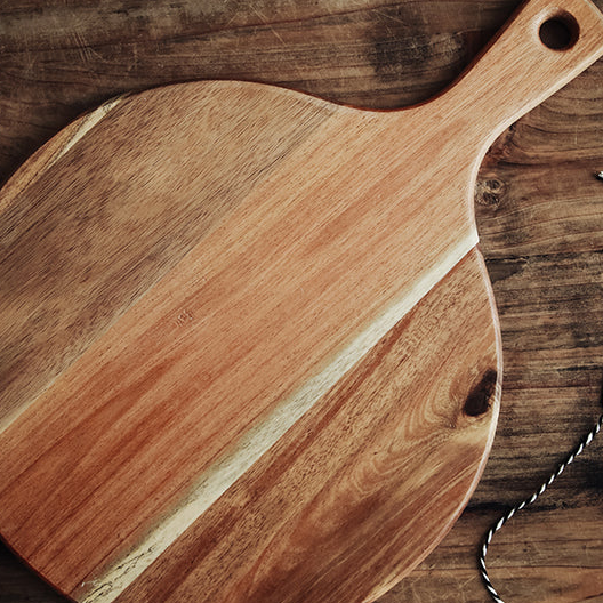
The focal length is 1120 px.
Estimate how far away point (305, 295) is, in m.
0.539
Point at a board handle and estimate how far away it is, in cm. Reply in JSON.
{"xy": [527, 59], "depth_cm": 54.7}
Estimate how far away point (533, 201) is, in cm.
56.4
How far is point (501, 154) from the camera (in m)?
0.565
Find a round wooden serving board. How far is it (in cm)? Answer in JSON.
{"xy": [242, 344], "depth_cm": 53.7}
